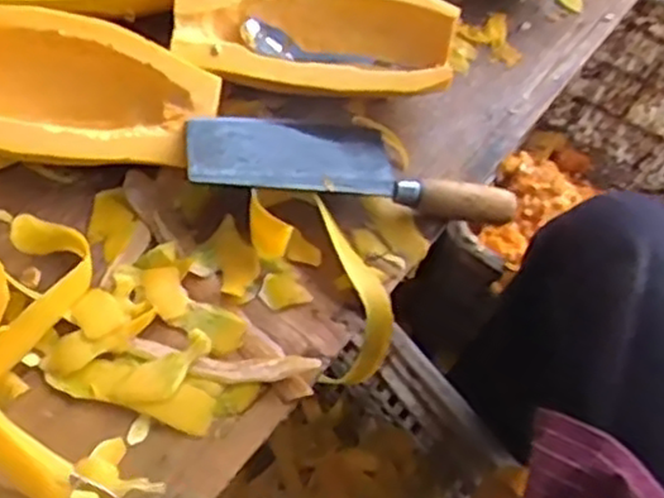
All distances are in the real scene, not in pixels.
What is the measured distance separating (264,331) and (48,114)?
258 millimetres

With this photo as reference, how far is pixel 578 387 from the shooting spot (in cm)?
50.7

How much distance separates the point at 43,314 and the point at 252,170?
0.619 ft

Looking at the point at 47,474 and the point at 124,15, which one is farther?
the point at 124,15

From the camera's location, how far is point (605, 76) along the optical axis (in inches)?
45.07

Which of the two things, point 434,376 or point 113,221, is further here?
point 434,376

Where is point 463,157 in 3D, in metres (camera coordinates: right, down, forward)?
(0.115, -0.083, 0.698)

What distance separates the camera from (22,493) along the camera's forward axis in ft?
1.541

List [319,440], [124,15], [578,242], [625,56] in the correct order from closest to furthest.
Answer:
[578,242] < [124,15] < [319,440] < [625,56]

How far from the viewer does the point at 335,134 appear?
2.186 feet

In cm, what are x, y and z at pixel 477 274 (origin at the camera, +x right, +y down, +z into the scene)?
(14.5, 2.5, 80.7)

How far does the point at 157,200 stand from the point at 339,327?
17.9 cm

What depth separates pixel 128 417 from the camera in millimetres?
508

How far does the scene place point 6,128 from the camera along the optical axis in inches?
22.23

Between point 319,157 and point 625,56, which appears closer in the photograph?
point 319,157

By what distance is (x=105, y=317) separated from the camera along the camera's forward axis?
1.747ft

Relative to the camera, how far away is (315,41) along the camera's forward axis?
689 millimetres

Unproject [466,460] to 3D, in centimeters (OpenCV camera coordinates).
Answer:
(11.1, 17.9, 68.2)

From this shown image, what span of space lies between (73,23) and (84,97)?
0.200 feet

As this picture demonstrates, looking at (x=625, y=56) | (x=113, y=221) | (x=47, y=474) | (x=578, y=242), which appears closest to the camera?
(x=47, y=474)

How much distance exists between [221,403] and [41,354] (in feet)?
0.426

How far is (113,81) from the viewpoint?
612mm

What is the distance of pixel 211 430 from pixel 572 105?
2.900ft
